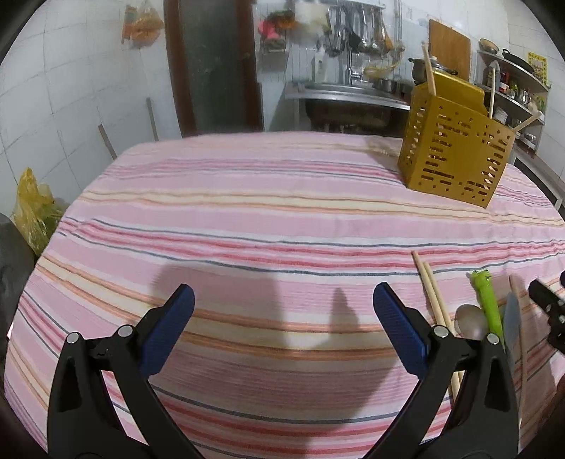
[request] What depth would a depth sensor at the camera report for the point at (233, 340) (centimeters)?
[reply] Approx. 12.3cm.
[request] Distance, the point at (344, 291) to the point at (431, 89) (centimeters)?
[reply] Approx. 22.5cm.
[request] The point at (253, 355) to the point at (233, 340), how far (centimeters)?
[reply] Approx. 1.6cm.
